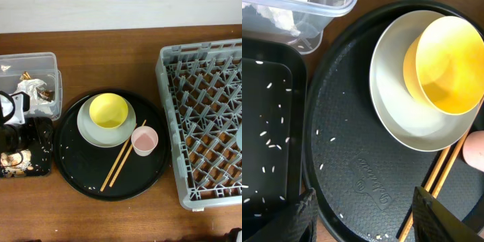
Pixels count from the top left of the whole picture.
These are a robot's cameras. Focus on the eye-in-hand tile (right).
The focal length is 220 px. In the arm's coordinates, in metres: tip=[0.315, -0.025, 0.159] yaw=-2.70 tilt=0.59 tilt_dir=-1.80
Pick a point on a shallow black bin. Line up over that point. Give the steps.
Shallow black bin: pixel (252, 87)
Spot straight below the gripper: (309, 149)
Error right in the image ≈ -0.059 m
Error up in the image ≈ 0.067 m
Image right, in the arm's axes = (cos(yaw), sin(yaw)) = (cos(-2.70), sin(-2.70)) = (-0.904, -0.427)
Image up, in the arm's axes = (-sin(yaw), cos(yaw)) = (0.427, -0.904)
Move = error right * image right + error up * image up = -0.059 * (-0.904, -0.427) + 0.067 * (0.427, -0.904) = (0.082, -0.035) m
Target = tip + move = (0.315, -0.025) + (0.082, -0.035) = (0.397, -0.060) m
Length of the move = sqrt(0.082^2 + (-0.035)^2) = 0.089 m
Already lined up (within 0.02 m)? 0.089 >= 0.02, so no
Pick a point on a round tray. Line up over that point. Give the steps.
Round tray: pixel (352, 154)
Spot straight below the gripper: (309, 149)
Error right in the image ≈ 0.054 m
Error up in the image ≈ -0.010 m
Image right, in the arm's axes = (cos(yaw), sin(yaw)) = (cos(-2.70), sin(-2.70)) = (-0.904, -0.427)
Image up, in the arm's axes = (-sin(yaw), cos(yaw)) = (0.427, -0.904)
Move = error right * image right + error up * image up = 0.054 * (-0.904, -0.427) + (-0.010) * (0.427, -0.904) = (-0.053, -0.014) m
Target = tip + move = (0.315, -0.025) + (-0.053, -0.014) = (0.262, -0.039) m
Length of the move = sqrt((-0.053)^2 + (-0.014)^2) = 0.055 m
Already lined up (within 0.02 m)? 0.055 >= 0.02, so no
